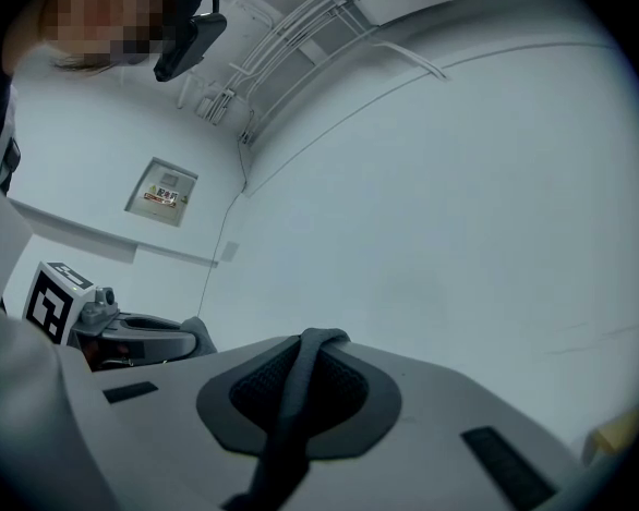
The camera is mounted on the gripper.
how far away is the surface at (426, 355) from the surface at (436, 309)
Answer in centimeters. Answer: 12
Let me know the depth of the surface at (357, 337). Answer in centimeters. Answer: 49
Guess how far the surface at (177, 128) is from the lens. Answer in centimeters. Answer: 105
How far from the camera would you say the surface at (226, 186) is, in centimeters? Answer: 140
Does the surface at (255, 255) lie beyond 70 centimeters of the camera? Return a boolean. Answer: true
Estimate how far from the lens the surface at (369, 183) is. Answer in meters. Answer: 0.60
